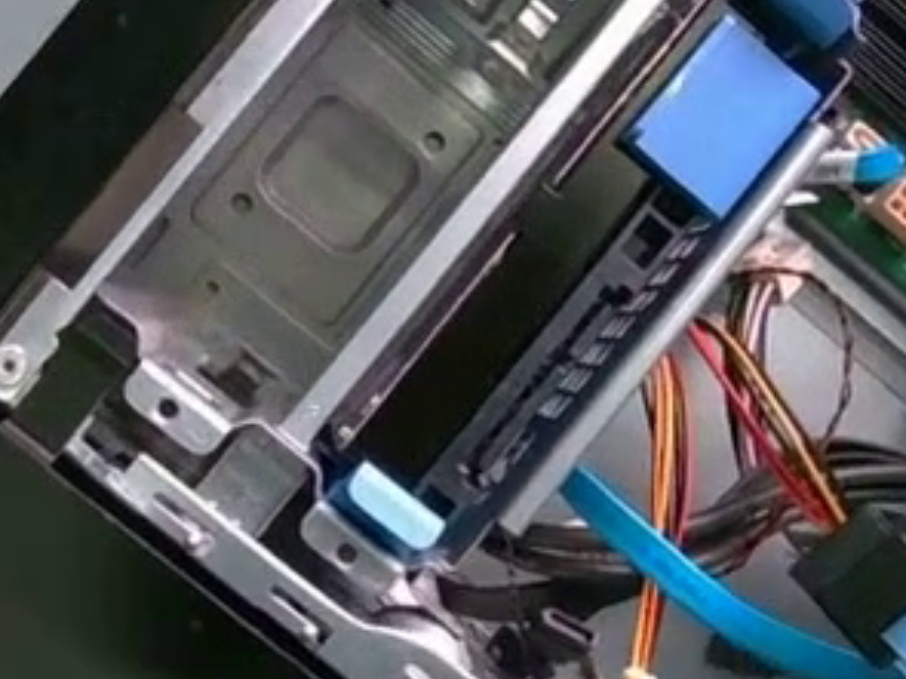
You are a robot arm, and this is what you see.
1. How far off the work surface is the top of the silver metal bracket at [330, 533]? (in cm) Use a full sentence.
Measured up from the work surface, the highest point of the silver metal bracket at [330, 533] is at 15.7 cm.
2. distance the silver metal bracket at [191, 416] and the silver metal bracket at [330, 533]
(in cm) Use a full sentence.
The direct distance between the silver metal bracket at [191, 416] and the silver metal bracket at [330, 533] works out to 2.8 cm.
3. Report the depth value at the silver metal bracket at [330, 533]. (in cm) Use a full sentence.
The silver metal bracket at [330, 533] has a depth from the camera of 19.2 cm.
